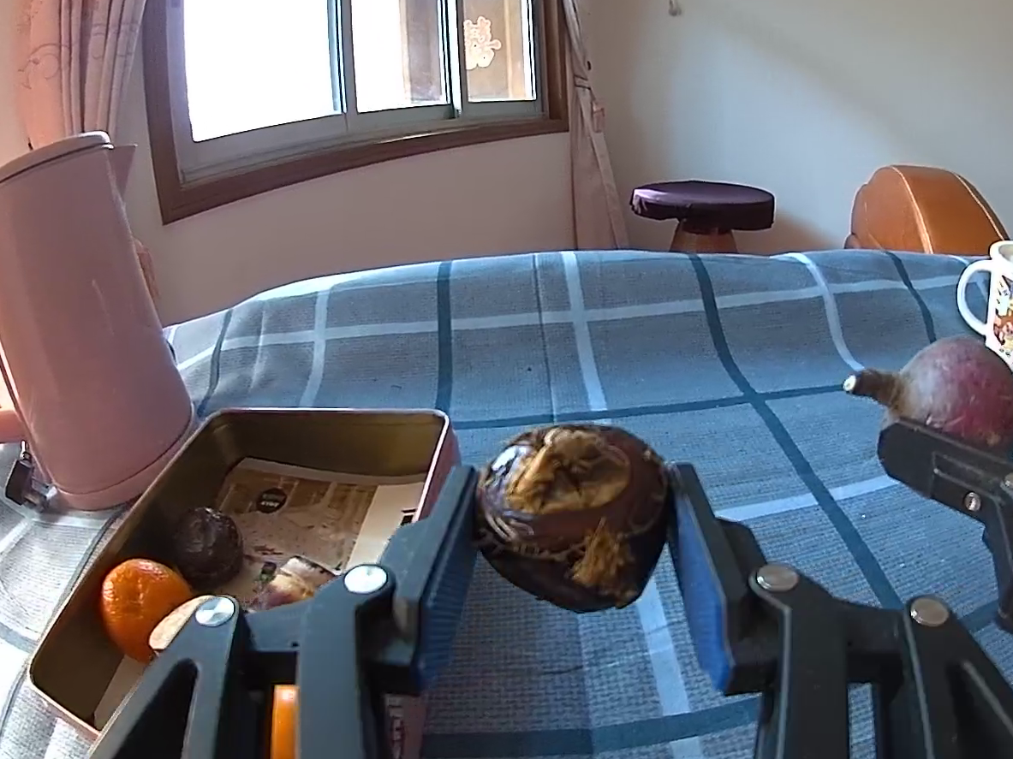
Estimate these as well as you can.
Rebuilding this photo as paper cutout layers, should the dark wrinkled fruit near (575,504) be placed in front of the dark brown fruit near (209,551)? yes
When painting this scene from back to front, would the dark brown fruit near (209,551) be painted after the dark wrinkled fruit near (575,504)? no
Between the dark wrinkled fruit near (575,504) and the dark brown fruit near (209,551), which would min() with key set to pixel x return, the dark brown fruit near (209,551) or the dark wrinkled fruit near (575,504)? the dark brown fruit
